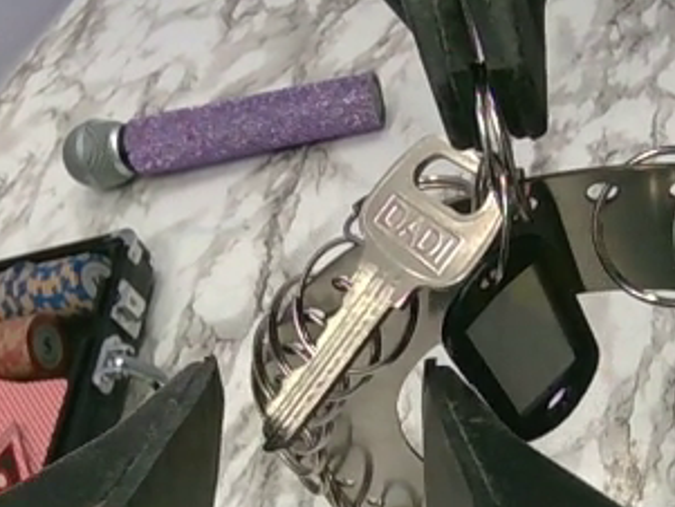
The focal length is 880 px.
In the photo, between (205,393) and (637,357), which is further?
(637,357)

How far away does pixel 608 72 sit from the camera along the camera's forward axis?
1.777 ft

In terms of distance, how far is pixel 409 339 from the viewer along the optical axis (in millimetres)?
138

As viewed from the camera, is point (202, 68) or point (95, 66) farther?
point (95, 66)

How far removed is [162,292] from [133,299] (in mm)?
43

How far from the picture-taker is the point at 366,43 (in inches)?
26.05

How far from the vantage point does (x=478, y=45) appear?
0.370 ft

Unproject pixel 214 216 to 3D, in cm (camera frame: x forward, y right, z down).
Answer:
(59.4, -8.3, -2.5)

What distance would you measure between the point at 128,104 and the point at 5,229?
144mm

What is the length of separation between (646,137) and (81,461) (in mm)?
453

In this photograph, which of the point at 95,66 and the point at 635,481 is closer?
the point at 635,481

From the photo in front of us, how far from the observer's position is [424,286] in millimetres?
128

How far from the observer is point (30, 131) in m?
0.767

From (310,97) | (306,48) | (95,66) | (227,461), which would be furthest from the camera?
(95,66)

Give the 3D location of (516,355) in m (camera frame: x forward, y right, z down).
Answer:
(0.137, 0.028, 0.016)

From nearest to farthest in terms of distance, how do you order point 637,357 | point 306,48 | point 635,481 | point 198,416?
point 198,416 < point 635,481 < point 637,357 < point 306,48

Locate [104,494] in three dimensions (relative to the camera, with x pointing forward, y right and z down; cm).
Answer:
(9.0, -2.4, 2.5)

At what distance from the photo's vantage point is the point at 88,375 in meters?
0.479

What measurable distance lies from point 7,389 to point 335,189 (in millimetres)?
230

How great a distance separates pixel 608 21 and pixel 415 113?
0.458ft

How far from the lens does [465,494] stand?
0.296 feet

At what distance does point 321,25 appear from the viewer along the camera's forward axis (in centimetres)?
70.2

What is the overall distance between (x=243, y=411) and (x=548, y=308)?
1.170 ft
